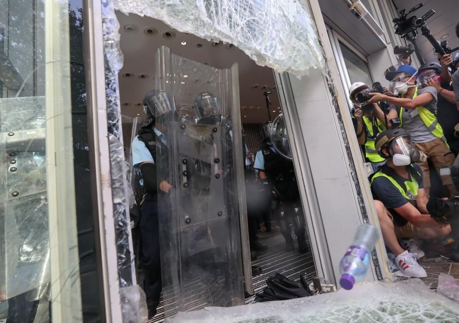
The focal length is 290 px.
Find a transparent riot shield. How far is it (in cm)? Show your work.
Position in the image: (197, 183)
Edge pixels: (190, 59), (203, 305)
Size in the image = sqrt((203 - 190)^2 + (305 - 59)^2) = 246 px
True size: about 134.7 cm
Distance from the camera = focal length * true size / size in the image = 290 * 134.7 / 246 = 158.8 cm
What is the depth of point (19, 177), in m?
1.062
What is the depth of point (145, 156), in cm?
170.5
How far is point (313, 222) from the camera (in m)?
1.784
